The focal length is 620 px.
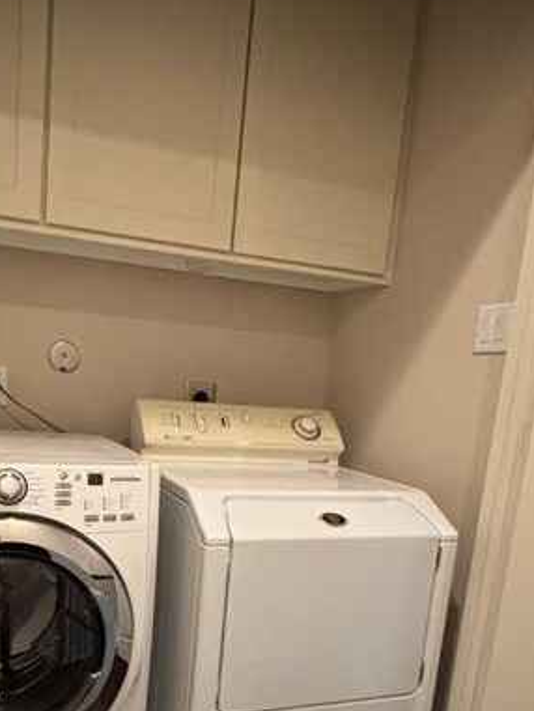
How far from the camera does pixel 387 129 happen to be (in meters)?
2.03

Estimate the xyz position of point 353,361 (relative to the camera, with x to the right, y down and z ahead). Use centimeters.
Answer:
(28, 5, 220)

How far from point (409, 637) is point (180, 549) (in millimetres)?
599

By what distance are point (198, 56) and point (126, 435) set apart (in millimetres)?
1050

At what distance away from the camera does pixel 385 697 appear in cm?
141

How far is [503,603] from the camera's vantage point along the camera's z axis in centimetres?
140

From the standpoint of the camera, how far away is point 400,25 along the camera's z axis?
2033mm

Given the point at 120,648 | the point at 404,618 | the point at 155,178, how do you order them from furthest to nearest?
the point at 155,178, the point at 404,618, the point at 120,648

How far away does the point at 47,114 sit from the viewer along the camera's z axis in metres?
1.60

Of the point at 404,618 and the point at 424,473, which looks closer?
the point at 404,618

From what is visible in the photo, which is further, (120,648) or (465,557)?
(465,557)

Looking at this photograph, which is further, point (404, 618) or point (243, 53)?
point (243, 53)

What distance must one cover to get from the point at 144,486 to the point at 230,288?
1.04m

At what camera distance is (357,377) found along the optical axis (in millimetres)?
2169

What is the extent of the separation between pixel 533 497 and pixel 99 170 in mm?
1282

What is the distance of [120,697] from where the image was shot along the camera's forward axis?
117 cm

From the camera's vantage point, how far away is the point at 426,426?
72.4 inches

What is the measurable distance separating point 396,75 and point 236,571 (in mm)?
1491

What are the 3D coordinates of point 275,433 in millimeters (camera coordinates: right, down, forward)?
(17, 256, 1892)

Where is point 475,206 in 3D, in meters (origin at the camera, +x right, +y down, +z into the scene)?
(0.52, -0.35, 1.84)

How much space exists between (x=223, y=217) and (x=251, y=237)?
0.10 meters

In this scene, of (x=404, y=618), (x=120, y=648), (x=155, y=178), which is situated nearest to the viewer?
(x=120, y=648)

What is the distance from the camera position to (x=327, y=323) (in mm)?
2339
